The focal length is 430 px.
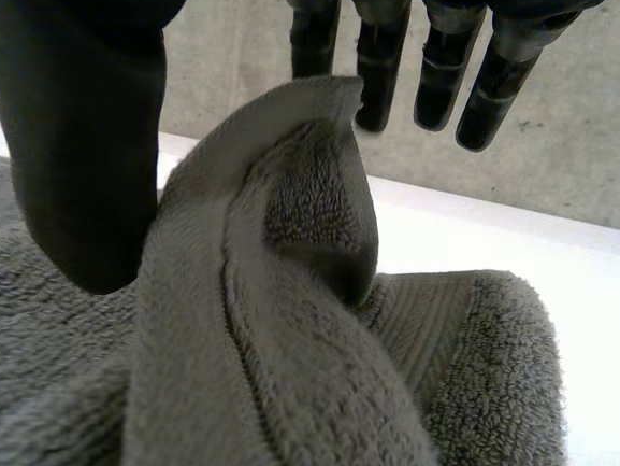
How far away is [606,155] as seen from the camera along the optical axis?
1.765 ft

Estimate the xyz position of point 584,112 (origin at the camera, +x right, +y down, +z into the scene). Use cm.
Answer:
(34.4, -15.1, 53.1)

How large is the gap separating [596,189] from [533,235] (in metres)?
0.176

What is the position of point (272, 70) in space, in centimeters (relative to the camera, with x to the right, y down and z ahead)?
(-5.4, -23.4, 61.3)

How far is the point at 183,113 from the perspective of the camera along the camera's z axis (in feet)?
2.187

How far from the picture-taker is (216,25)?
0.615 meters

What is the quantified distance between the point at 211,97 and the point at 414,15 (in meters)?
0.311

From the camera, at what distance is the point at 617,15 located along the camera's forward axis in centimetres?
49.6

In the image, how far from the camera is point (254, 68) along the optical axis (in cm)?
61.9

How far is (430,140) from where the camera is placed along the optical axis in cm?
58.6

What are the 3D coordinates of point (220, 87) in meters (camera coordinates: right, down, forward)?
(-0.134, -0.219, 0.640)

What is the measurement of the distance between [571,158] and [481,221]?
0.184 metres

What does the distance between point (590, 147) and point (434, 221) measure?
26.6 centimetres

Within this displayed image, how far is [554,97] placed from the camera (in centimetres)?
53.4

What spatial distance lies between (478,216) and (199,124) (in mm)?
434

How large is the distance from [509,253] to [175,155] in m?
0.404

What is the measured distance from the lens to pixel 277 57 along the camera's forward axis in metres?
0.607

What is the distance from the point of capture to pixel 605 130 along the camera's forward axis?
20.89 inches
